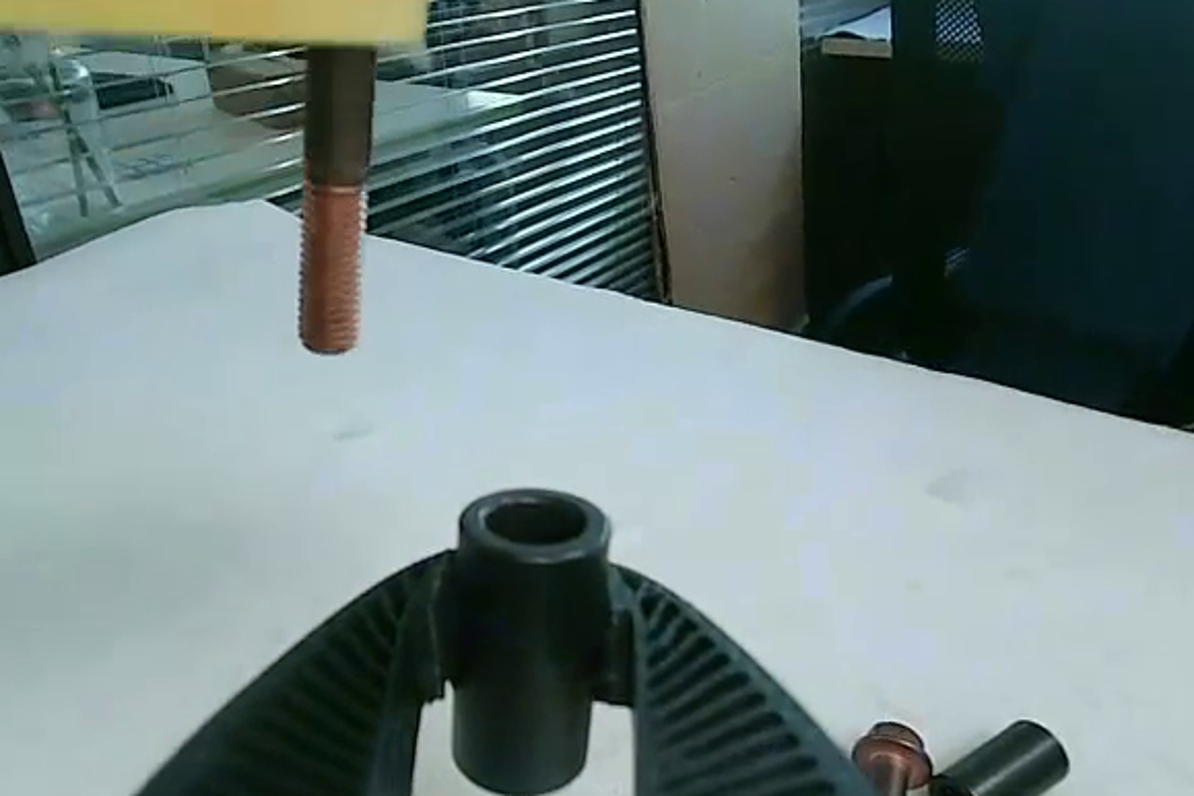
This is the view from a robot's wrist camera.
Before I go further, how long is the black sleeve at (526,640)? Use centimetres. 4.2 centimetres.
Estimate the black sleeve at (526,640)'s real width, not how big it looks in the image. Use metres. Looks like 0.023 metres.
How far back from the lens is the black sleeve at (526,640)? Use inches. The camera is 4.7 inches from the black sleeve at (526,640).
